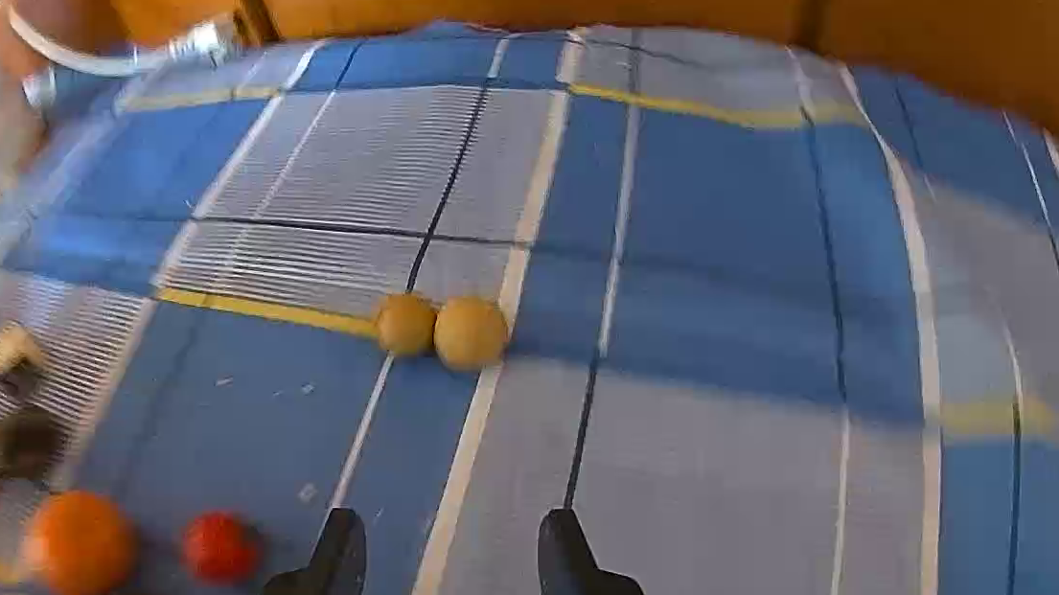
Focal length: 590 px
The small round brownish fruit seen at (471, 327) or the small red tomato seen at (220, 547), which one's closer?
small red tomato
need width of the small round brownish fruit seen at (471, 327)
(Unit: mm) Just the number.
26
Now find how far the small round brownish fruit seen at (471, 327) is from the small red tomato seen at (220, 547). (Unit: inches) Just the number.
4.5
